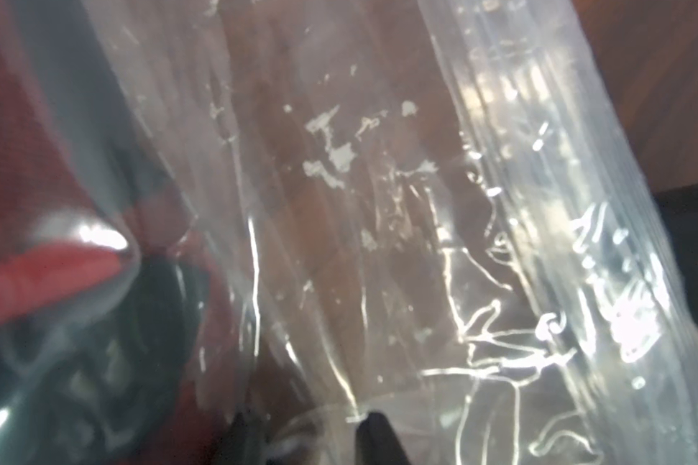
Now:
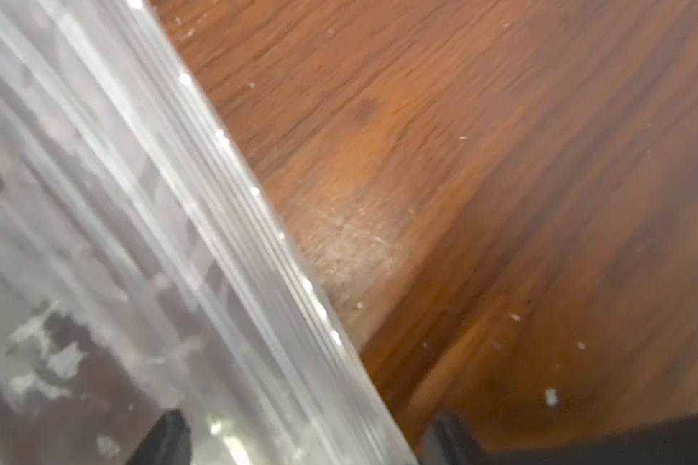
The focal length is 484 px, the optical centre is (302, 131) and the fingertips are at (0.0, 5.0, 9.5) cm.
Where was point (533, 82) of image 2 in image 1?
[639, 20]
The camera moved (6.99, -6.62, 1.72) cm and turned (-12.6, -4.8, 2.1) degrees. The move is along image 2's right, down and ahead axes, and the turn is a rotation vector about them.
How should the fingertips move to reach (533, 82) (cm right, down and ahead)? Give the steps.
Same point in image 1: (639, 20)
Lens distortion: small
With the camera's turn undone = (639, 20) rotated by (12.6, 4.8, -2.1) degrees = (730, -128)
Parallax in y = -128 - 82 = -210 px
Pixels from centre = -128 - 131 = -259 px
Depth = (focal length × move down - pixels from centre × move ahead) / parallax = (484 × (-6.62) - (-259) × 1.72) / (-210) = (-3204.08 - (-445.48)) / (-210) = -2758.6 / (-210) = 13.1 cm
Right of the camera = (x - centre x) × depth / focal length = (533 - 302) × 13.1 / 484 = 6.3 cm
Down from the camera = (y - centre y) × depth / focal length = (82 - 131) × 13.1 / 484 = -1.3 cm
From the fingertips = (right, down, depth) - fingertips = (6.3, -1.3, 13.1) - (0.0, 5.0, 9.5) = (6.3, -6.3, 3.6) cm
Between the fingers? no
